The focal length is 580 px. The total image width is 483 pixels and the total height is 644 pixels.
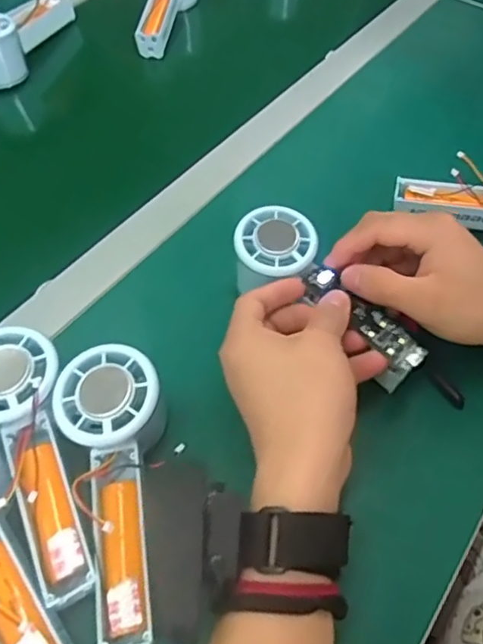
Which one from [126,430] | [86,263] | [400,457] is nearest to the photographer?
[126,430]

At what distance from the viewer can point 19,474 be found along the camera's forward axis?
35.2 centimetres

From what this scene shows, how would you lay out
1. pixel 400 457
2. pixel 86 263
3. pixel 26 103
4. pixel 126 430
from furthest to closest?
pixel 26 103
pixel 86 263
pixel 400 457
pixel 126 430

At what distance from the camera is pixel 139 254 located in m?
0.499

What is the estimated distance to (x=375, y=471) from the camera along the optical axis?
1.240ft

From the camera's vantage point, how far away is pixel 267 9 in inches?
29.45

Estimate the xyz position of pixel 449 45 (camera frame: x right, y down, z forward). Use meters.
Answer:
(0.239, -0.318, 0.609)

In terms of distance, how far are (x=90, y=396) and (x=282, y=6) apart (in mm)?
629

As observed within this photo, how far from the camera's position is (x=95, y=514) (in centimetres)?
34.1

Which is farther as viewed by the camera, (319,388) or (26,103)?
(26,103)

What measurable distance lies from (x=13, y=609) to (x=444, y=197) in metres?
0.384

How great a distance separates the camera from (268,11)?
2.461 feet

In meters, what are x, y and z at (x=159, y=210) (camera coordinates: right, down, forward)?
(-0.071, -0.100, 0.507)

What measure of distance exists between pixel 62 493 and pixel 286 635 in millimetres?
144

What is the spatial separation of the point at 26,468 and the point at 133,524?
0.069 meters

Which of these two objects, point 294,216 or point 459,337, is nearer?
point 459,337

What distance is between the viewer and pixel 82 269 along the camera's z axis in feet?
1.572

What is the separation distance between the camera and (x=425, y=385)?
399mm

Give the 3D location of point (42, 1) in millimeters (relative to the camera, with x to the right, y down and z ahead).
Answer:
(-222, -358, 618)

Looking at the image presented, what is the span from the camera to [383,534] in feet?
1.187

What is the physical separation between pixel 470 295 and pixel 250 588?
200 mm

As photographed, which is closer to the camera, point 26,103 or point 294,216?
point 294,216

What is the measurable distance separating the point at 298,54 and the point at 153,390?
64.5cm
